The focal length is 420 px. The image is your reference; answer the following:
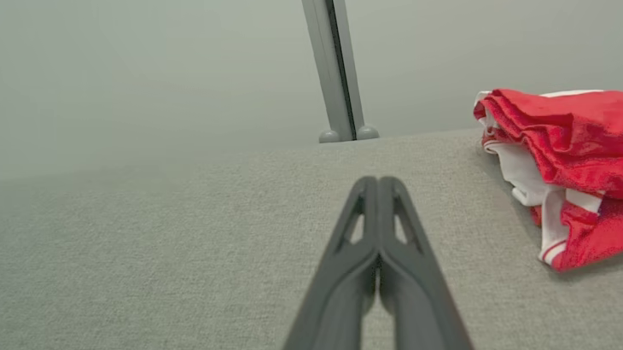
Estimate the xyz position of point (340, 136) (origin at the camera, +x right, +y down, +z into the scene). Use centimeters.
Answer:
(5.5, -7.4, 78.1)

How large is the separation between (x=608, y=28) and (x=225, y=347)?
0.680 m

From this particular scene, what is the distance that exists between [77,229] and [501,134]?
37.6 centimetres

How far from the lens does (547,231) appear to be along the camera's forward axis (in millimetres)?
250

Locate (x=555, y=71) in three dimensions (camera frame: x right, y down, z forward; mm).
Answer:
(396, -171, 626)

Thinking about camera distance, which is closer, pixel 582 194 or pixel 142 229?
pixel 582 194

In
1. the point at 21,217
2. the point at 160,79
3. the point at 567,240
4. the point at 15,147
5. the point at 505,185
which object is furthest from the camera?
the point at 15,147

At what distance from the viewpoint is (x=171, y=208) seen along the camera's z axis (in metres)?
0.402

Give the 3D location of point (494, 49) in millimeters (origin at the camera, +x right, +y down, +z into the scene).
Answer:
(292, -204, 629)

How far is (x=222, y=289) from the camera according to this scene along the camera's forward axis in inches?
11.48

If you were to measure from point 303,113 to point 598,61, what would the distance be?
50.5cm

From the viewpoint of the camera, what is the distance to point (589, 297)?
0.709 feet

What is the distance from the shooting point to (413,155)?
0.403 metres

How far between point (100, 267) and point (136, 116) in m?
0.554

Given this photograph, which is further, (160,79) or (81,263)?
(160,79)

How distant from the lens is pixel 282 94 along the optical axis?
2.471ft

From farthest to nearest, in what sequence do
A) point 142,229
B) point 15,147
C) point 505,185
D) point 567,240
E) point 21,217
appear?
1. point 15,147
2. point 21,217
3. point 142,229
4. point 505,185
5. point 567,240

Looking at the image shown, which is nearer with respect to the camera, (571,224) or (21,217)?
(571,224)

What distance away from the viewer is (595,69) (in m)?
0.609

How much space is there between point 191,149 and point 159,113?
0.087 m

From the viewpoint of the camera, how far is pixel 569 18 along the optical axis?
578 millimetres

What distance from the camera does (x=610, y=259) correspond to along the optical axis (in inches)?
9.20

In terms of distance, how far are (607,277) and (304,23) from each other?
57.6 cm
